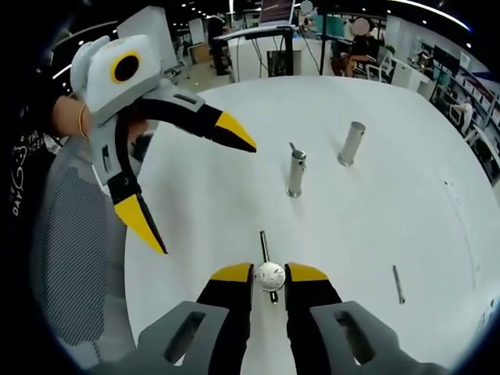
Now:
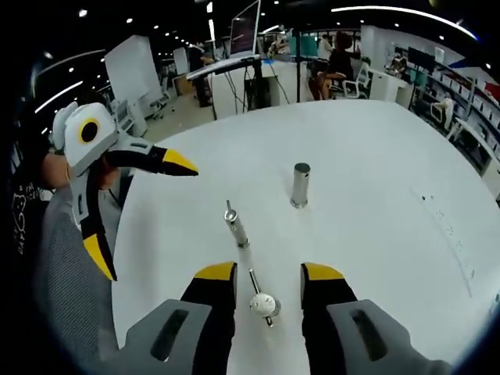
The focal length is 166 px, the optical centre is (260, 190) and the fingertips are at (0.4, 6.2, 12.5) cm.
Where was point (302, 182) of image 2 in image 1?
[356, 139]
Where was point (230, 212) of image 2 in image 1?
[297, 152]
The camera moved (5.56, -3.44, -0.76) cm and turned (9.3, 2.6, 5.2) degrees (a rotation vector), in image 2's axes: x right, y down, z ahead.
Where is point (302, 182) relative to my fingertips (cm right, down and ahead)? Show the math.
Same point in image 1: (356, 139)
Lens distortion: too large to triangulate
Depth by eye ~ 19.7 cm
Right of the camera ~ 5.1 cm
Down from the camera ~ -1.1 cm
Offset = (right, down, depth) - fingertips = (5.1, -1.1, 19.7) - (0.4, 6.2, 12.5) = (4.7, -7.3, 7.2) cm
Is that point where the fingertips would close? no
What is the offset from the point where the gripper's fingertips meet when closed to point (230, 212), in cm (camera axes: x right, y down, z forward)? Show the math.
Same point in image 1: (297, 152)
Lens distortion: small
Corrected for the turn = (297, 152) rotated by (-9.3, -2.6, -5.2) degrees = (286, 177)
Disparity in x = 286 - 230 = 56 px
Pixels from centre = 286 - 260 = 26 px
Depth = (focal length * move right - pixels from centre * move ahead) / disparity = (166 * 5.56 - 26 * (-0.76)) / 56 = (922.96 - (-19.76)) / 56 = 942.72 / 56 = 16.8 cm
Right of the camera = (x - centre x) * depth / focal length = (230 - 260) * 16.8 / 166 = -3.0 cm
Down from the camera = (y - centre y) * depth / focal length = (212 - 190) * 16.8 / 166 = 2.2 cm
Offset = (right, down, depth) - fingertips = (-3.0, 2.2, 16.8) - (0.4, 6.2, 12.5) = (-3.4, -4.0, 4.3) cm
Is that point where the fingertips would close? no
